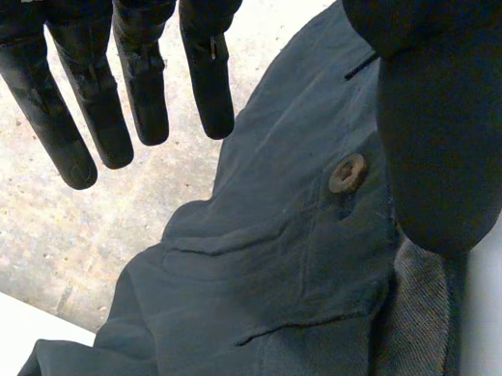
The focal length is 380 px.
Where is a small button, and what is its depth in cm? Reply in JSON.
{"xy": [349, 172], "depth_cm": 15.3}
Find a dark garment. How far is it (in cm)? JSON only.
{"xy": [262, 337], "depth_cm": 13.1}
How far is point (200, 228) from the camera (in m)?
0.267
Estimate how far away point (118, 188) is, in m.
0.439
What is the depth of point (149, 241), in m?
0.447
